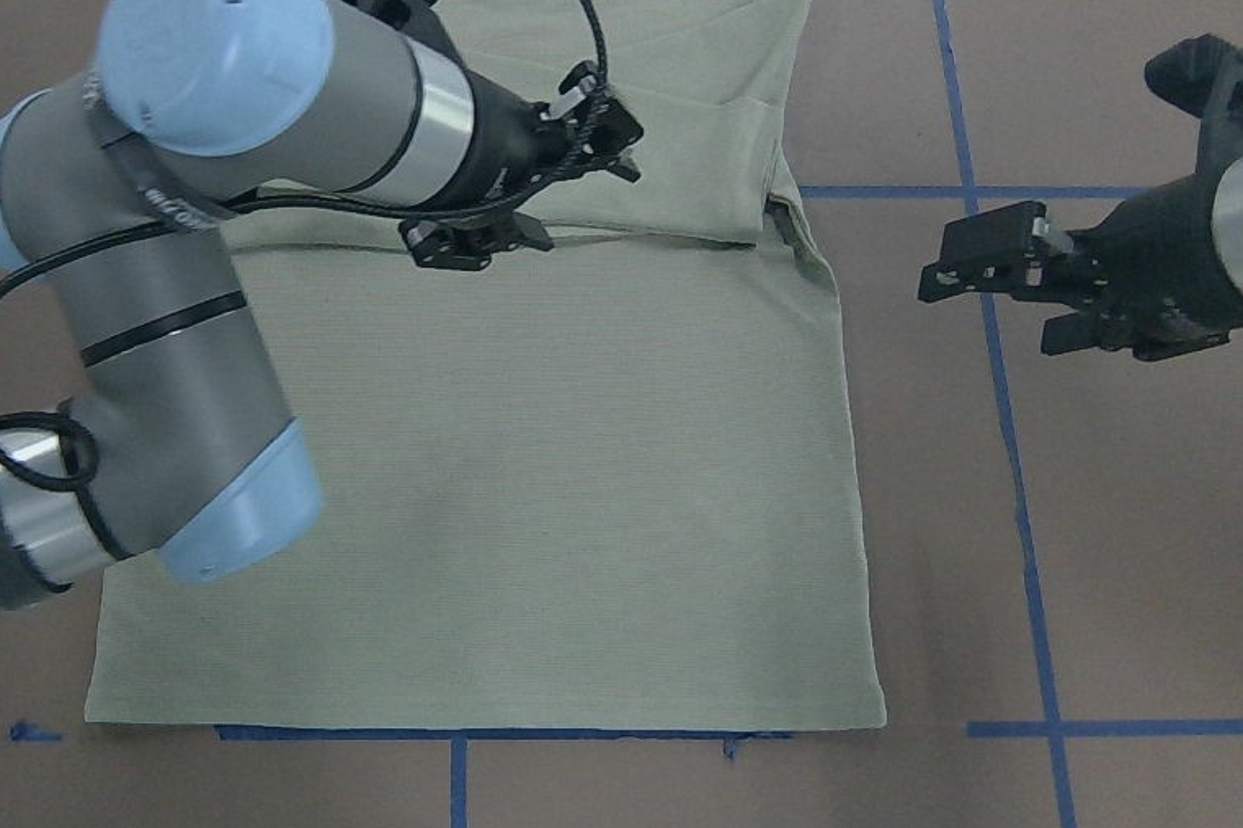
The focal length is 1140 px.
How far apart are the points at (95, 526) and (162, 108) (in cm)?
18.1
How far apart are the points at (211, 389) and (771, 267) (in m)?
0.525
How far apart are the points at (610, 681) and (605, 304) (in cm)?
27.3
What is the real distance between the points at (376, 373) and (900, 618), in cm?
40.8
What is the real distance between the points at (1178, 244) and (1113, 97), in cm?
48.5
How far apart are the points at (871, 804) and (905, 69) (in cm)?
56.7
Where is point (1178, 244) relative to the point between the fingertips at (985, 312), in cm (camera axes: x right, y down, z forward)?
1.9, -2.9, -15.9
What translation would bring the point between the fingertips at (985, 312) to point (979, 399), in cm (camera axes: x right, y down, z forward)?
6.8, 6.2, 16.9
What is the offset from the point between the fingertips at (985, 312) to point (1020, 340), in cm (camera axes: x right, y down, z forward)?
10.5, 1.8, 18.3
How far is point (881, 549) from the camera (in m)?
0.799
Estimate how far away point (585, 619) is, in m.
0.785
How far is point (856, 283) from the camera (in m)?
0.877
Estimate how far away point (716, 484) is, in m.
0.817
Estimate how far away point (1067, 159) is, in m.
0.916
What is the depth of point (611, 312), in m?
0.861
